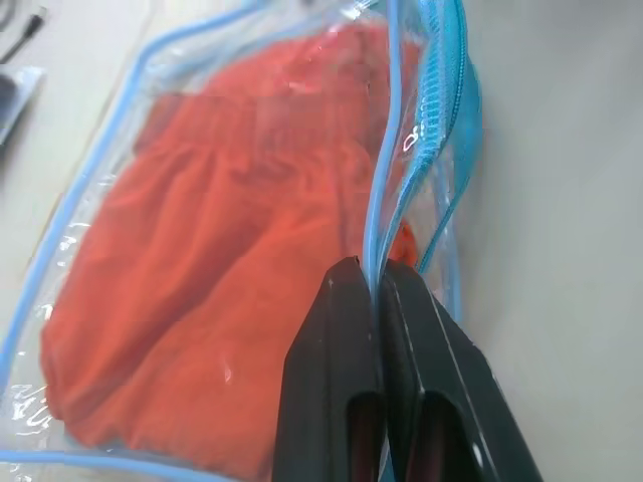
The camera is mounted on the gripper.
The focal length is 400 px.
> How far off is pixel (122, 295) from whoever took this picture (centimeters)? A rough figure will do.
About 16 cm.
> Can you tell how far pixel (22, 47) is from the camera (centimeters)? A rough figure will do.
About 38 cm from the camera.
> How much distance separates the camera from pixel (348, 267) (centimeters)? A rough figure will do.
About 8 cm from the camera.
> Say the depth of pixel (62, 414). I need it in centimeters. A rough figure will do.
That's 15 cm.
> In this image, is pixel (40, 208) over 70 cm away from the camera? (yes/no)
no
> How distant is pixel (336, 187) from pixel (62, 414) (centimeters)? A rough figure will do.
I get 14 cm.
